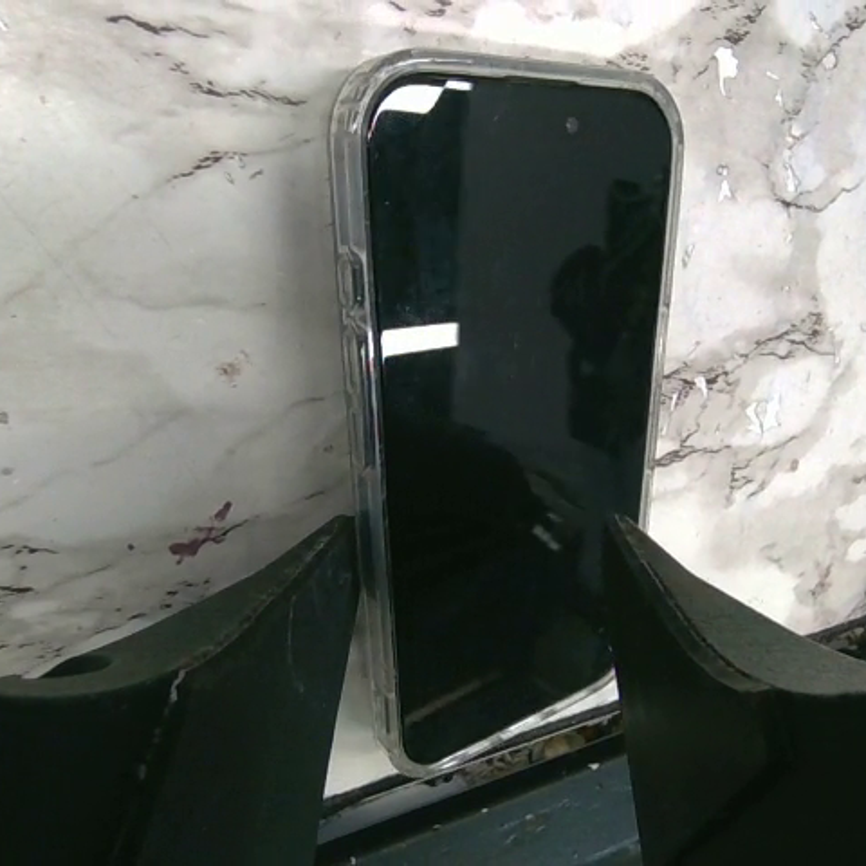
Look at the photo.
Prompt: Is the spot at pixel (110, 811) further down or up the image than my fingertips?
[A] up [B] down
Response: B

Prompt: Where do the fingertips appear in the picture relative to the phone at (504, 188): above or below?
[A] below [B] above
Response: A

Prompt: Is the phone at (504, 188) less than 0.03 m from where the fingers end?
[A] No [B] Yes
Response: A

